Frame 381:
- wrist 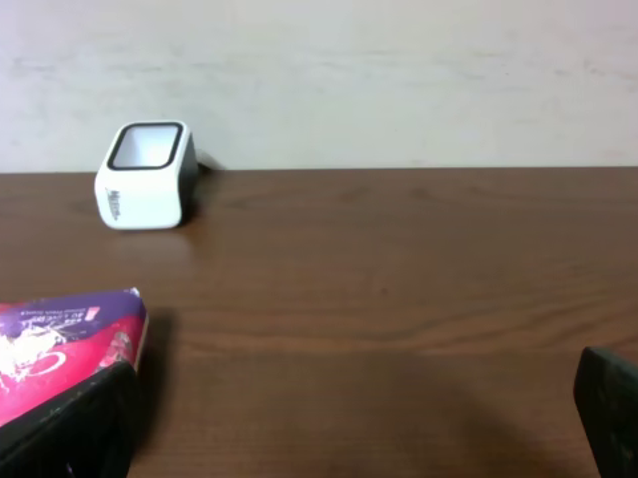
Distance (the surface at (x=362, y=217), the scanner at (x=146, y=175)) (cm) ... 23.2
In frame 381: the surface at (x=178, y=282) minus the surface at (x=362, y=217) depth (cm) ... -8.9
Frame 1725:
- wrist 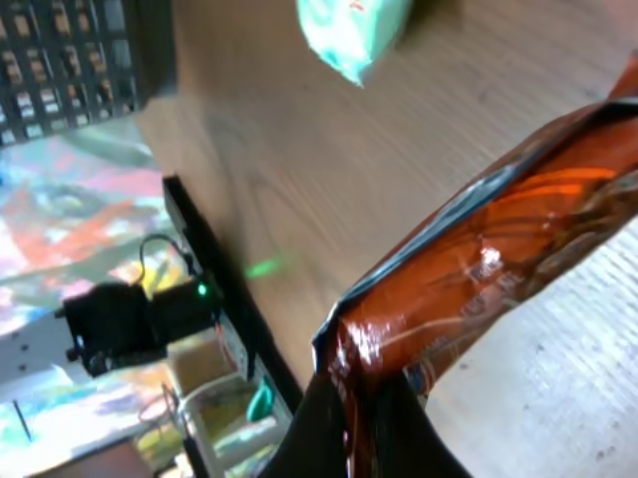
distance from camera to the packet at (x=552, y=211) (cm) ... 7.5
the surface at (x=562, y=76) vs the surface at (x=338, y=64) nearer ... surface at (x=562, y=76)
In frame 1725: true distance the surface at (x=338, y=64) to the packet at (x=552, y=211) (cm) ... 12.3
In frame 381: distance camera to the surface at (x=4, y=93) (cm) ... 56.6
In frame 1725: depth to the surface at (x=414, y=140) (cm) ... 18.5
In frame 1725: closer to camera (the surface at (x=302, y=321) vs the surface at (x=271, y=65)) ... surface at (x=271, y=65)
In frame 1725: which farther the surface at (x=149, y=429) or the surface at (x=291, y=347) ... surface at (x=149, y=429)
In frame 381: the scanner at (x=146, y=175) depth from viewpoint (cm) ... 45.2
